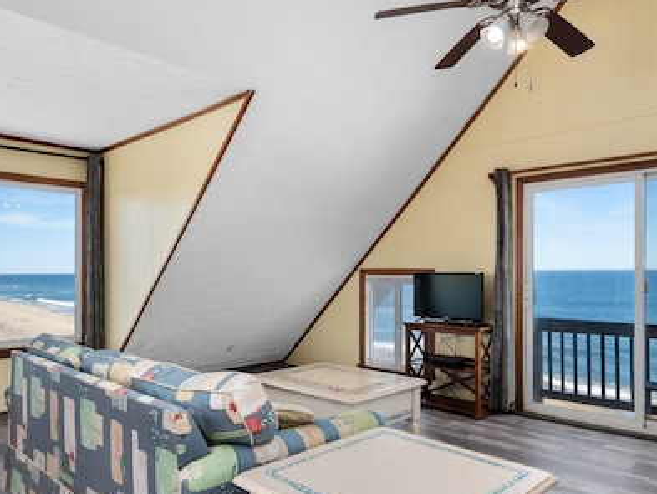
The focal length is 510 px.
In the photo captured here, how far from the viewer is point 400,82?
4.07 metres

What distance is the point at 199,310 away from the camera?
5.12 meters

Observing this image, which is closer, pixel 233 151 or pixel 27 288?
pixel 233 151

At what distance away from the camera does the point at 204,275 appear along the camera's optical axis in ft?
15.7

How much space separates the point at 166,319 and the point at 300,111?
248 centimetres

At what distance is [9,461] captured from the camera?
2853mm

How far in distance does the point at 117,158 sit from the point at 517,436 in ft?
14.4

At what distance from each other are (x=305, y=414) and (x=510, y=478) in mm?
846

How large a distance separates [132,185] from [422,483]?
4184 millimetres

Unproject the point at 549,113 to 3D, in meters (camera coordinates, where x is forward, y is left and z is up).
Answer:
(4.41, -1.89, 1.14)

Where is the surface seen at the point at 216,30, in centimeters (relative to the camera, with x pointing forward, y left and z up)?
(300, 63, 122)

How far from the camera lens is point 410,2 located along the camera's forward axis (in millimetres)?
3414

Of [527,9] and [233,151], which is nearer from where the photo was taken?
[527,9]

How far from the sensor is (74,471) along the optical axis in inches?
88.1

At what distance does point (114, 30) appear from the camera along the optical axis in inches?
110

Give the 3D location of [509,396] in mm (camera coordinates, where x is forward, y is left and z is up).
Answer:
(4445, -1602, -1322)

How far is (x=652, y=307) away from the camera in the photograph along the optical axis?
3870 millimetres

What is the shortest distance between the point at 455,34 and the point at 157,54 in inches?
86.7

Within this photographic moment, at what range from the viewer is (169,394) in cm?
184

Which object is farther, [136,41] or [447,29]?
[447,29]

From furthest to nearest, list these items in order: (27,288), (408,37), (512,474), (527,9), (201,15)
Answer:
(27,288)
(408,37)
(201,15)
(527,9)
(512,474)

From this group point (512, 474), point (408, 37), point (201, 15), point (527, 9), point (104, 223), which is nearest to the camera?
point (512, 474)

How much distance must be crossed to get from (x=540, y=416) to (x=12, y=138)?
17.3ft
